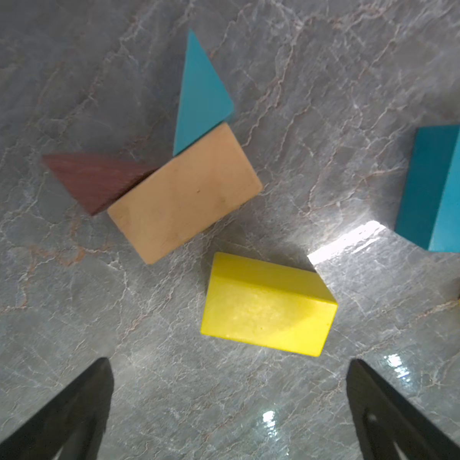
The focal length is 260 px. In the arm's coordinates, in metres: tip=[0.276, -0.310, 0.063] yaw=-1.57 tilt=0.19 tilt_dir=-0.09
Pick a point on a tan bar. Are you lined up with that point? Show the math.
Tan bar: pixel (184, 193)
Spot straight below the gripper: (226, 334)
Offset right in the picture ≈ -0.016 m
Offset up in the picture ≈ 0.059 m
Picture right, in the arm's axes = (cos(yaw), sin(yaw)) = (cos(-1.57), sin(-1.57)) = (0.001, -1.000)
Picture up, in the arm's axes = (-sin(yaw), cos(yaw)) = (1.000, 0.001)
Move = offset right * picture right + offset up * picture up = -0.016 * (0.001, -1.000) + 0.059 * (1.000, 0.001) = (0.059, 0.016) m
Target = tip + move = (0.276, -0.310) + (0.059, 0.016) = (0.335, -0.294) m
Length of the move = sqrt(0.059^2 + 0.016^2) = 0.061 m
Lined up (within 0.02 m)? 0.061 >= 0.02, so no
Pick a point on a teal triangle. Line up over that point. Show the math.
Teal triangle: pixel (199, 96)
Spot straight below the gripper: (226, 334)
Offset right in the picture ≈ -0.009 m
Offset up in the picture ≈ 0.091 m
Picture right, in the arm's axes = (cos(yaw), sin(yaw)) = (cos(-1.57), sin(-1.57)) = (0.001, -1.000)
Picture up, in the arm's axes = (-sin(yaw), cos(yaw)) = (1.000, 0.001)
Move = offset right * picture right + offset up * picture up = -0.009 * (0.001, -1.000) + 0.091 * (1.000, 0.001) = (0.091, 0.009) m
Target = tip + move = (0.276, -0.310) + (0.091, 0.009) = (0.367, -0.301) m
Length of the move = sqrt(0.091^2 + 0.009^2) = 0.091 m
Lined up before the move (within 0.02 m)? 0.091 >= 0.02, so no
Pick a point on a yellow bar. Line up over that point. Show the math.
Yellow bar: pixel (267, 305)
Spot straight below the gripper: (226, 334)
Offset right in the picture ≈ 0.017 m
Offset up in the picture ≈ 0.013 m
Picture right, in the arm's axes = (cos(yaw), sin(yaw)) = (cos(-1.57), sin(-1.57)) = (0.001, -1.000)
Picture up, in the arm's axes = (-sin(yaw), cos(yaw)) = (1.000, 0.001)
Move = offset right * picture right + offset up * picture up = 0.017 * (0.001, -1.000) + 0.013 * (1.000, 0.001) = (0.013, -0.017) m
Target = tip + move = (0.276, -0.310) + (0.013, -0.017) = (0.289, -0.327) m
Length of the move = sqrt(0.013^2 + (-0.017)^2) = 0.021 m
Lined up before the move (within 0.02 m)? 0.021 >= 0.02, so no
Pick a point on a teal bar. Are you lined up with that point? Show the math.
Teal bar: pixel (458, 186)
Spot straight below the gripper: (226, 334)
Offset right in the picture ≈ 0.094 m
Offset up in the picture ≈ 0.061 m
Picture right, in the arm's axes = (cos(yaw), sin(yaw)) = (cos(-1.57), sin(-1.57)) = (0.001, -1.000)
Picture up, in the arm's axes = (-sin(yaw), cos(yaw)) = (1.000, 0.001)
Move = offset right * picture right + offset up * picture up = 0.094 * (0.001, -1.000) + 0.061 * (1.000, 0.001) = (0.061, -0.094) m
Target = tip + move = (0.276, -0.310) + (0.061, -0.094) = (0.337, -0.404) m
Length of the move = sqrt(0.061^2 + (-0.094)^2) = 0.112 m
Lined up (within 0.02 m)? 0.112 >= 0.02, so no
